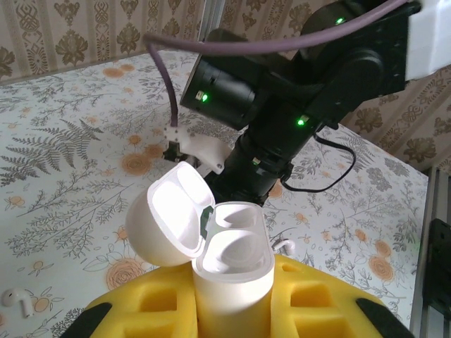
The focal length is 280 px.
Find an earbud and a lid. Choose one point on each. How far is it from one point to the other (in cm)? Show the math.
Earbud: pixel (15, 295), depth ≈ 26.2 cm
Lid: pixel (163, 217), depth ≈ 7.0 cm
Gap across the image ≈ 21.8 cm
Depth gap = 26.2 - 7.0 = 19.2 cm
Total distance = √(gap across the image² + depth gap²) = √(21.8² + 19.2²) = 29.0 cm
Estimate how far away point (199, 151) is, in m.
0.295
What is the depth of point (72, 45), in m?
0.553
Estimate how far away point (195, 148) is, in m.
0.297
